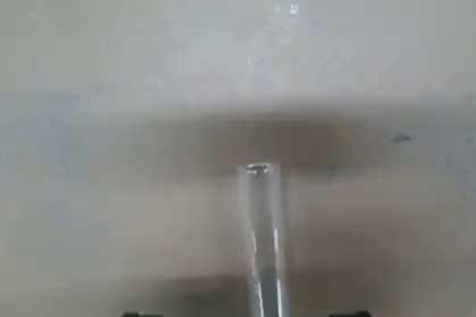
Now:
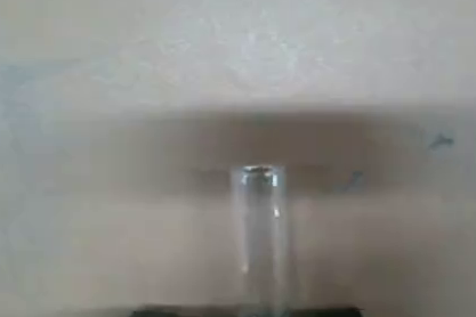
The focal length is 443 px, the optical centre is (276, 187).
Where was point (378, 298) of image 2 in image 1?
[357, 265]
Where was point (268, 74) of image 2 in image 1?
[264, 88]
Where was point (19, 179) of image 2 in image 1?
[61, 178]
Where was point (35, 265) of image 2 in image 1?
[75, 248]
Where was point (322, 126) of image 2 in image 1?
[308, 128]
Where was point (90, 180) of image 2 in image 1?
[120, 177]
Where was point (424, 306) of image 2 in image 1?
[394, 271]
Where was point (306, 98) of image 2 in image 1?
[294, 107]
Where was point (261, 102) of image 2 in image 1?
[259, 110]
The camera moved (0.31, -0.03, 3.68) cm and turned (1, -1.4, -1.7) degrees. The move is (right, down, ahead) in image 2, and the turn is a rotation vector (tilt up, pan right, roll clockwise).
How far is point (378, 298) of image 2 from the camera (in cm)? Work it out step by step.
Match in image 1: (357, 265)
Lens distortion: small
With the camera's turn undone = (357, 265) rotated by (-1, 1.4, 1.7) degrees = (366, 276)
Parallax in y = 276 - 298 = -22 px
Pixels from centre = 276 - 187 = 89 px
Depth = (focal length * move down - pixels from centre * move ahead) / parallax = (443 * (-0.03) - 89 * 3.68) / (-22) = (-13.29 - 327.52) / (-22) = -340.81 / (-22) = 15.5 cm
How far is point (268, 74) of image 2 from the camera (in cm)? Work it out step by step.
Match in image 1: (264, 88)
Lens distortion: small
With the camera's turn undone = (264, 88) rotated by (-1, 1.4, 1.7) degrees = (278, 96)
Parallax in y = 96 - 74 = 22 px
Pixels from centre = 96 - 187 = -91 px
Depth = (focal length * move down - pixels from centre * move ahead) / parallax = (443 * (-0.03) - (-91) * 3.68) / 22 = (-13.29 - (-334.88)) / 22 = 321.59 / 22 = 14.6 cm
